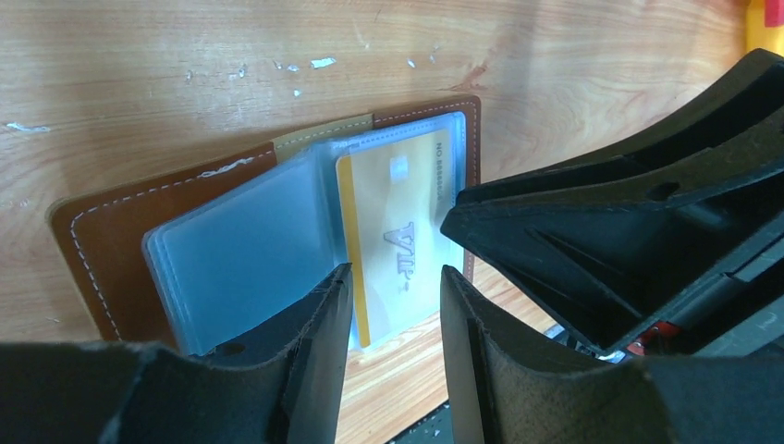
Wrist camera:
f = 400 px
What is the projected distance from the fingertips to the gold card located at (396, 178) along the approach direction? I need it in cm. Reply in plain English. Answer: Counting only the direction the gripper points, the gold card located at (396, 178) is ahead of the jaw tips by 3.0 centimetres.
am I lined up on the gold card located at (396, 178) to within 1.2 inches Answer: Yes
